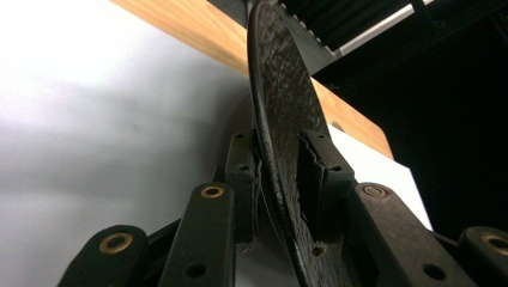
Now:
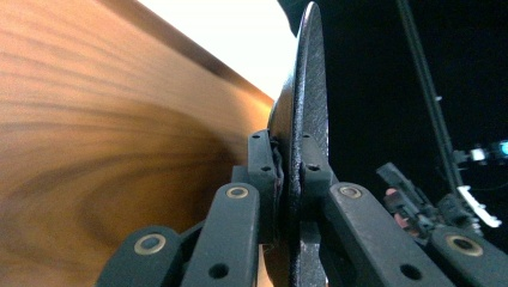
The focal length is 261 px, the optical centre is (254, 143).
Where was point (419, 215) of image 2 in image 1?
out of view
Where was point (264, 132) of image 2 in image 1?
moved
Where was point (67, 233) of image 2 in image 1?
out of view
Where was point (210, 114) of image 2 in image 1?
out of view
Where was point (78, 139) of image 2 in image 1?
out of view
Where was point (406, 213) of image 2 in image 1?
out of view
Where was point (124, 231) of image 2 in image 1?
out of view
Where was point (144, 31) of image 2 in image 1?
out of view
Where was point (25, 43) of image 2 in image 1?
out of view
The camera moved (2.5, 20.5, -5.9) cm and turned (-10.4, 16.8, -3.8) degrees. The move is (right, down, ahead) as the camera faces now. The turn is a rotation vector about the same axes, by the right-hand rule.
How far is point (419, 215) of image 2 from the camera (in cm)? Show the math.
Match in image 1: out of view, so can't triangulate
Estimated depth: about 35.8 cm
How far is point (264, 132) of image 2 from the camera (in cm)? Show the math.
Match in image 1: it moved, so can't triangulate
Estimated depth: about 12.1 cm
